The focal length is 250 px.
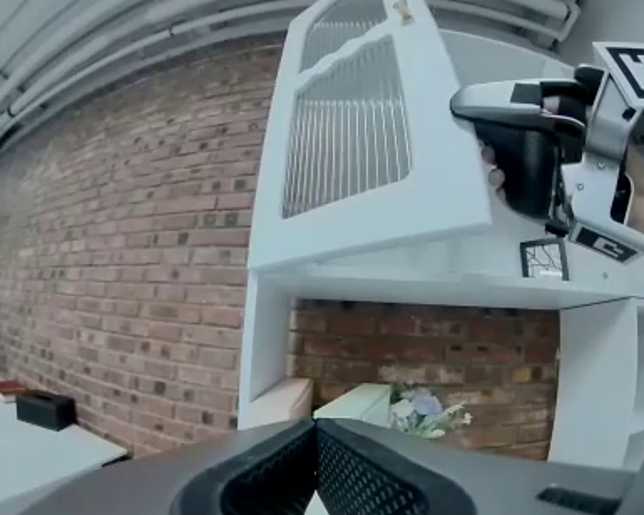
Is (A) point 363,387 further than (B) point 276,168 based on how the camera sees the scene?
Yes

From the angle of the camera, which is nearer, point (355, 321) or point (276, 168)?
point (276, 168)

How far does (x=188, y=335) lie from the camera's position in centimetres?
65.5

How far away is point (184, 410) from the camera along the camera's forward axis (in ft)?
1.94

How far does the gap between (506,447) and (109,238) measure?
57.34 inches

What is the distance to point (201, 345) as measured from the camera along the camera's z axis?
64.4cm

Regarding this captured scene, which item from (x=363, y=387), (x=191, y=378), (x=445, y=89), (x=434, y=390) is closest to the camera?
(x=445, y=89)

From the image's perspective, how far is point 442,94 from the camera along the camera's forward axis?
210 mm

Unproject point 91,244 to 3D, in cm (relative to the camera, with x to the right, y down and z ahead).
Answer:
(-89.6, -7.8, 78.7)

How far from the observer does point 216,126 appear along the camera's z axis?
86.2 centimetres

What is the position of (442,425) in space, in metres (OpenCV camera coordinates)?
(0.236, 0.315, 0.395)

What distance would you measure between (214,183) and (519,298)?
34.52 inches

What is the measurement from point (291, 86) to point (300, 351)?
0.59 metres

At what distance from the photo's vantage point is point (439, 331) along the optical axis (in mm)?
595

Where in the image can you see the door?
(352, 137)

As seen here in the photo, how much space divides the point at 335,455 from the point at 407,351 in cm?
57.4

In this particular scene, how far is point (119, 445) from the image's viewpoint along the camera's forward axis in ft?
1.85

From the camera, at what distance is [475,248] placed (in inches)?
23.01
